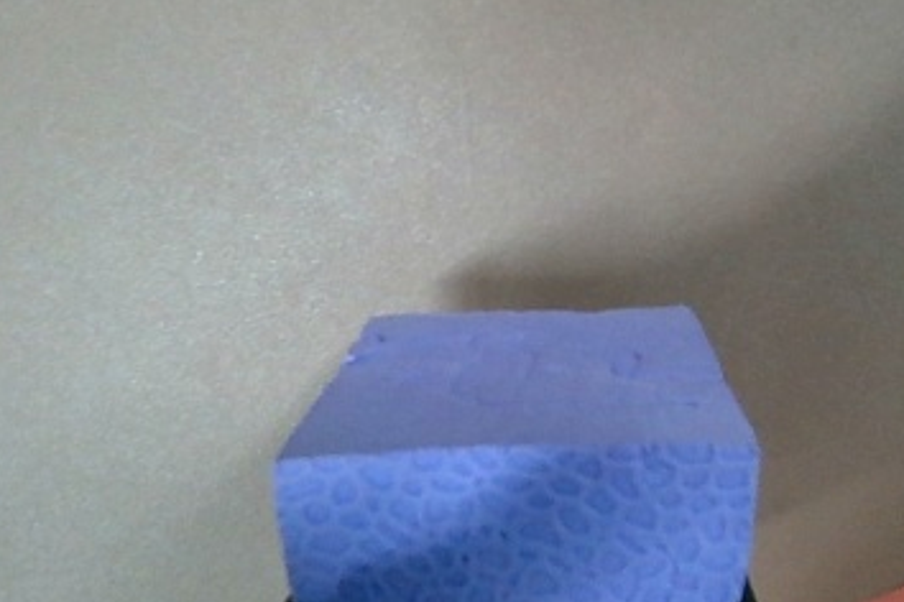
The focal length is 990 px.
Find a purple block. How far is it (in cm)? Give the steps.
Pixel: (519, 488)
Opposite edges: (291, 586), (743, 576)
Span in pixels = √((743 - 291)² + (586 - 576)²) = 452 px
Actual span ≈ 5.6 cm
Distance = focal length × actual span / span in pixels = 990 × 5.6 / 452 = 12.3 cm
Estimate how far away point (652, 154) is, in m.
0.20
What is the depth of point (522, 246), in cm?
20.4
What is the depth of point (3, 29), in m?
0.20
